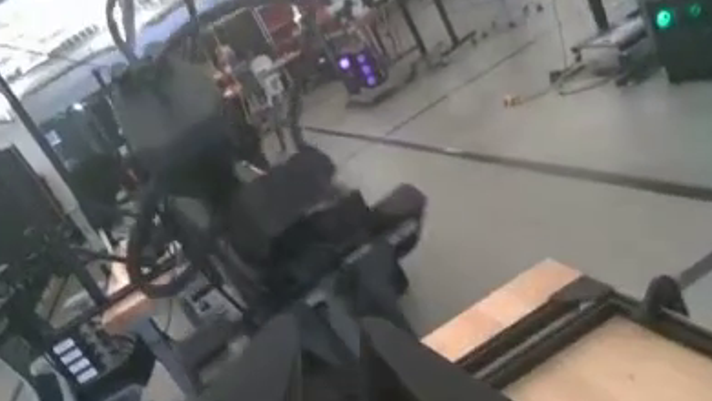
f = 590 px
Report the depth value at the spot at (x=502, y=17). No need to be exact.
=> 216 in
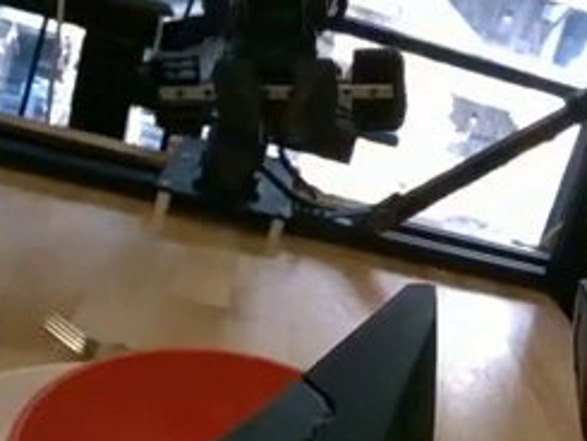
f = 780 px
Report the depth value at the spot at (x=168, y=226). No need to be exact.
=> 29 in
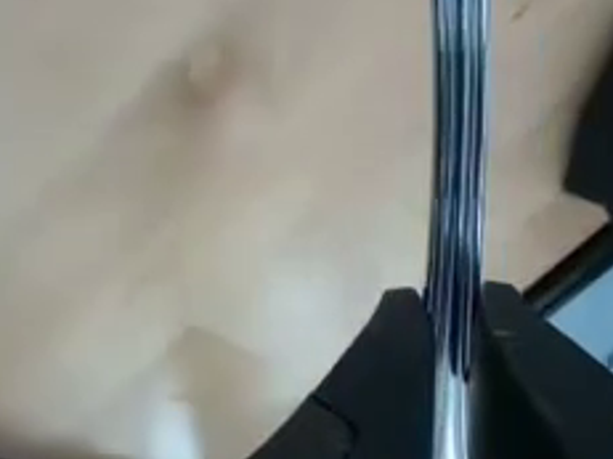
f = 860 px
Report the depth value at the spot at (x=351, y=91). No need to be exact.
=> 12 in
